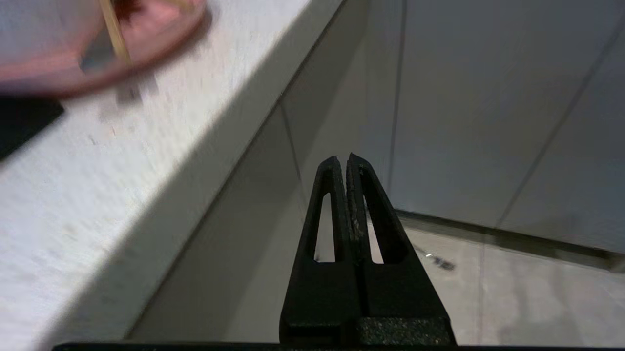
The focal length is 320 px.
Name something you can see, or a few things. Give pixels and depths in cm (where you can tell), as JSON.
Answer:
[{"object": "wooden chopstick", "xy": [114, 31]}, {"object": "pale-pink plate", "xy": [150, 42], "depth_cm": 22.4}]

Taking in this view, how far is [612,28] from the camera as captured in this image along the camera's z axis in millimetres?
474

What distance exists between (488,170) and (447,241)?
348 millimetres

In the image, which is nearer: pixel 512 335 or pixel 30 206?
pixel 30 206

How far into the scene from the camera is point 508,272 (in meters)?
0.941

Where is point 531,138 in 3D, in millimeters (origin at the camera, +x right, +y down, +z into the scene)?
(468, -84, 662)

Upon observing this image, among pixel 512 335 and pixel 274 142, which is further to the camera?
pixel 512 335

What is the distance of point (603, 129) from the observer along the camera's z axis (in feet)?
1.955

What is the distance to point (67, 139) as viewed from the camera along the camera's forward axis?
0.184 metres

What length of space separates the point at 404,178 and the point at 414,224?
0.271m

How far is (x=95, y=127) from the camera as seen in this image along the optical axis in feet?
0.617

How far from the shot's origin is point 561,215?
2.618 feet

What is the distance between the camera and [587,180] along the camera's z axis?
27.26 inches

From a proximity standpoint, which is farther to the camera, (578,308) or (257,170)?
(578,308)

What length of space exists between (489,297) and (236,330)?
0.863 metres

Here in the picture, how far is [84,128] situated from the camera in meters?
0.188

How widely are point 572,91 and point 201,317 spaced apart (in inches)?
27.31

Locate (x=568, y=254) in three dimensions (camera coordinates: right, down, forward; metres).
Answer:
(0.781, 0.233, 0.941)
